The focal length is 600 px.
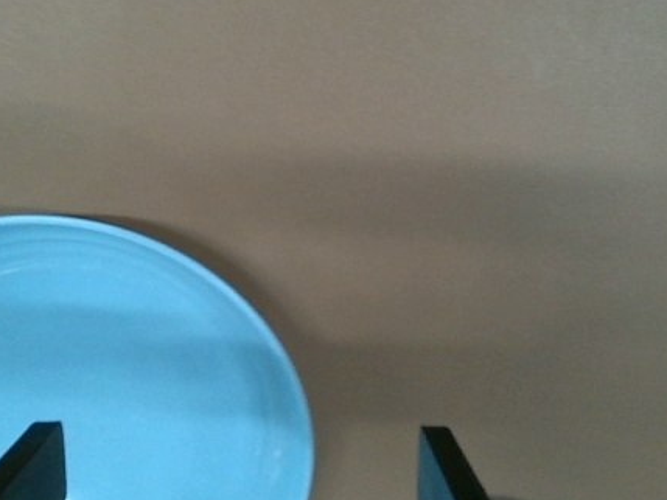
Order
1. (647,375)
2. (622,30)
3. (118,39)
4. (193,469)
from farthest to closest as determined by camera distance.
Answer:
(647,375) → (193,469) → (622,30) → (118,39)

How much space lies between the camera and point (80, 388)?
9.47 inches

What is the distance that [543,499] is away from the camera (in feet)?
0.947

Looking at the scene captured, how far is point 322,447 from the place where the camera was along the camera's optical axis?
0.266 metres

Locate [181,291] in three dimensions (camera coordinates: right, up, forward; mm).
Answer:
(-60, -16, 231)

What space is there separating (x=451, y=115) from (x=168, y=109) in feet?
0.351

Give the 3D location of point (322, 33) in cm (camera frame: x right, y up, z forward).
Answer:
(-0.4, 7.9, 21.7)

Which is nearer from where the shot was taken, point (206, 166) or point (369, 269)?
point (206, 166)

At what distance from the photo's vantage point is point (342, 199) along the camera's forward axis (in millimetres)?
236

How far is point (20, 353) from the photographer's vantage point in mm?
232

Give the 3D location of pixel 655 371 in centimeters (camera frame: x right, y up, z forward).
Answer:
(14.1, -5.3, 27.7)

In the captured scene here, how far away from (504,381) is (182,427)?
0.139 meters

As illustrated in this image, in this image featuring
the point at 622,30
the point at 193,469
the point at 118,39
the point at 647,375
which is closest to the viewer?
the point at 118,39

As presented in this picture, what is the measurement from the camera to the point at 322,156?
0.753 ft

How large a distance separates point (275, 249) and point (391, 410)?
88 millimetres

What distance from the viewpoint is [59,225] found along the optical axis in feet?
0.686

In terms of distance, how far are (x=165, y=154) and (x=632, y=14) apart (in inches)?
7.23

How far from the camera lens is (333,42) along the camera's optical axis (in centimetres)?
21.8

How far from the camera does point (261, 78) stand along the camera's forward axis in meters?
0.218

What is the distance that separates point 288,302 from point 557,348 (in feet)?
0.386

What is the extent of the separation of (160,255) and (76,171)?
0.046 meters

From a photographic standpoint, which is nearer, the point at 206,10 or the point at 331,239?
the point at 206,10
